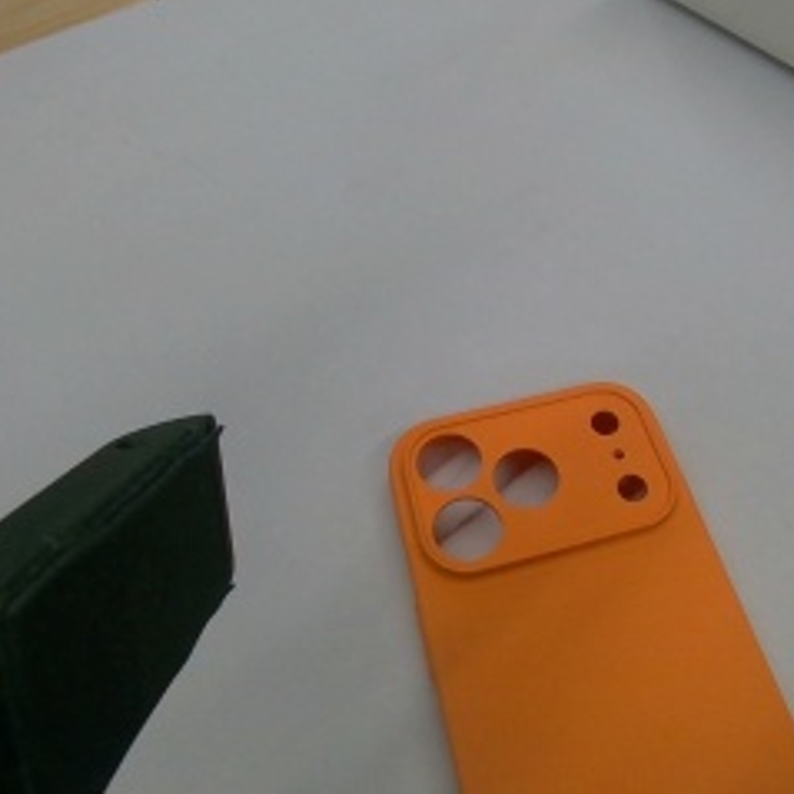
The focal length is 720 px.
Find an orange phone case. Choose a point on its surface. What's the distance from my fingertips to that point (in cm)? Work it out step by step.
Where the fingertips would meet: pixel (563, 443), depth ~ 11.4 cm
Orange phone case: pixel (606, 682), depth ~ 16.4 cm
Forward = object depth - fingertip depth = 16.4 - 11.4 = 5.0 cm
Right of the fingertips ~ 1.4 cm
Down from the fingertips ~ 5.8 cm
Straight-line distance = sqrt(forward**2 + right**2 + down**2) = sqrt(5.0**2 + 1.4**2 + 5.8**2) = 7.8 cm
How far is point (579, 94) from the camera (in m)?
0.29
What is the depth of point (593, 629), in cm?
17.0
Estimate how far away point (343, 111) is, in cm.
28.2
